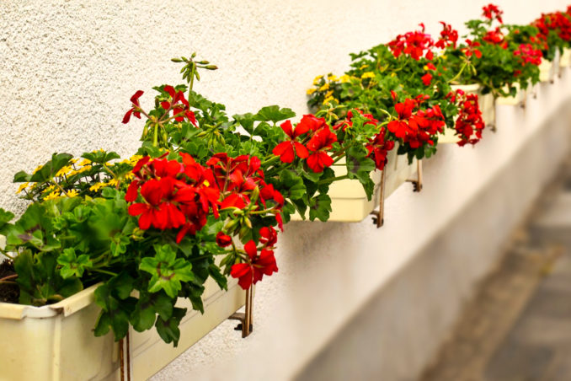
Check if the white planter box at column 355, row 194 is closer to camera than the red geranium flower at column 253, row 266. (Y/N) N
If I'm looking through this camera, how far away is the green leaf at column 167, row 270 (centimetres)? 137.8
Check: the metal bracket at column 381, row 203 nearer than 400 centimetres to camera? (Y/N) Y
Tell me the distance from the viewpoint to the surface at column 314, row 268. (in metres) 3.197
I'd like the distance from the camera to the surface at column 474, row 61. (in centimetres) 336.6
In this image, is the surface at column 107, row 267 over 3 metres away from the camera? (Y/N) N
